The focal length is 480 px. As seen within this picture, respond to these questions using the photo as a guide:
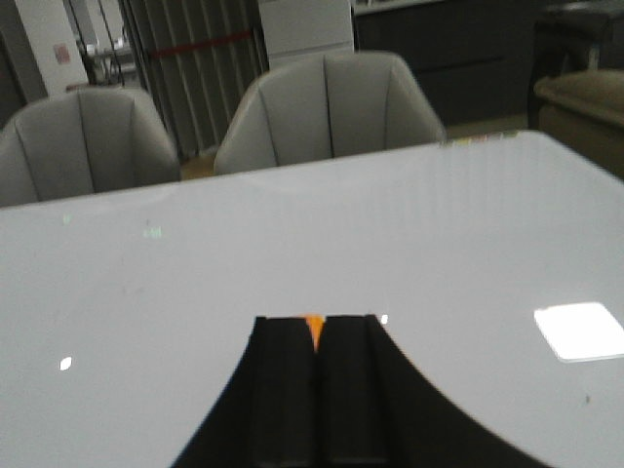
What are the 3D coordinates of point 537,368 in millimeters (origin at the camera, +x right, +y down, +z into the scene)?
(170, 108, 360)

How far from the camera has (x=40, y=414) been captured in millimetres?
395

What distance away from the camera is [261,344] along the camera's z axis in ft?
0.342

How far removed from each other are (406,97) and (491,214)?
0.445m

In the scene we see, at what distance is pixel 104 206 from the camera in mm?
870

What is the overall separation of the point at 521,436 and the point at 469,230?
0.967ft

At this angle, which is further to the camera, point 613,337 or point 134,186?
point 134,186

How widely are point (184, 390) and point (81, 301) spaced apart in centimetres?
23.6

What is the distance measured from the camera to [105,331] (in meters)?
0.497

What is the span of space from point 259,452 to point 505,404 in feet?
1.015

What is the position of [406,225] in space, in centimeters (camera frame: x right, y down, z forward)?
(12.4, 0.4, 61.0)

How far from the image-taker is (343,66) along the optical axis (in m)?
1.041

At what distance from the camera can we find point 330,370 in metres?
0.098

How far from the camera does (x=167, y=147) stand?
43.84 inches

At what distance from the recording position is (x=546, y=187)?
64.9cm

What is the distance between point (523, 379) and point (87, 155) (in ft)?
3.806

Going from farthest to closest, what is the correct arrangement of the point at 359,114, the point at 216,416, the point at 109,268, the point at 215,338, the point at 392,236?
the point at 359,114 > the point at 109,268 > the point at 392,236 > the point at 215,338 > the point at 216,416

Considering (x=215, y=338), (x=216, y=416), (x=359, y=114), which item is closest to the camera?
(x=216, y=416)

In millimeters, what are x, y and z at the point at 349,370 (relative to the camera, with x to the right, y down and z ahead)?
(8, 30, 97)

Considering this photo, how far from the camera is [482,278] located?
1.567 feet

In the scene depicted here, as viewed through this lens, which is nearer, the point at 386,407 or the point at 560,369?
the point at 386,407

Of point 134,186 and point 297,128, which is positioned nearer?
point 297,128

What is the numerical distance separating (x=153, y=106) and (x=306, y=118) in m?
0.400
